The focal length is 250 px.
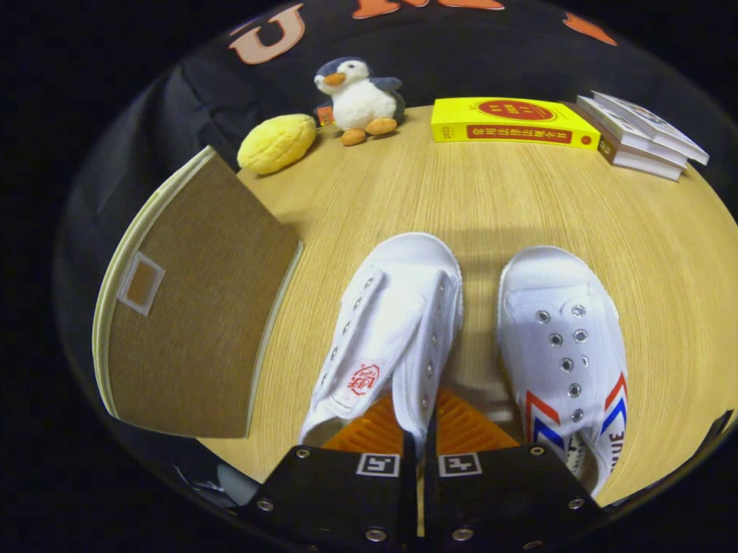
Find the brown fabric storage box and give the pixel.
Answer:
(187, 322)

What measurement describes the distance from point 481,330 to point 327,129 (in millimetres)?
584

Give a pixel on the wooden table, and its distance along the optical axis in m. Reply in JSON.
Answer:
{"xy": [534, 200], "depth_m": 0.209}

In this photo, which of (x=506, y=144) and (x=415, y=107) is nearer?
(x=506, y=144)

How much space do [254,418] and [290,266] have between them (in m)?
0.200

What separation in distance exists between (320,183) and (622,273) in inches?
16.05

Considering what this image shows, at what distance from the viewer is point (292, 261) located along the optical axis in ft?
0.924

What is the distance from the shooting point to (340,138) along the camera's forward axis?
437mm

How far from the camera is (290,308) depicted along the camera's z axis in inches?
10.19

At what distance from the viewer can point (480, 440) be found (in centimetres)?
7.3

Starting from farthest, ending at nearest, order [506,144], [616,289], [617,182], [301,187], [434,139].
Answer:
[301,187] → [434,139] → [506,144] → [617,182] → [616,289]

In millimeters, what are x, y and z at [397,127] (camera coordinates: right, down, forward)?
(36, -312, 384)

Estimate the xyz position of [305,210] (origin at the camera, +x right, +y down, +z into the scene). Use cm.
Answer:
(-9.2, -10.4, 33.7)

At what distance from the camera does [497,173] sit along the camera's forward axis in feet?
0.798

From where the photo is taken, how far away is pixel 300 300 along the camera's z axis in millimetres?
258

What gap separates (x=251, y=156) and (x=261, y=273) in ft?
1.078

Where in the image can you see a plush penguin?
(359, 96)

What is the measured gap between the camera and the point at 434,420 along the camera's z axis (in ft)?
0.314

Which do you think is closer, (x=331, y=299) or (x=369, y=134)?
(x=331, y=299)

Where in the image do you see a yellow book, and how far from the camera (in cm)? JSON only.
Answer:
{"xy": [511, 123], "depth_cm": 23.8}

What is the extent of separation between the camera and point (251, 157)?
15.79 inches
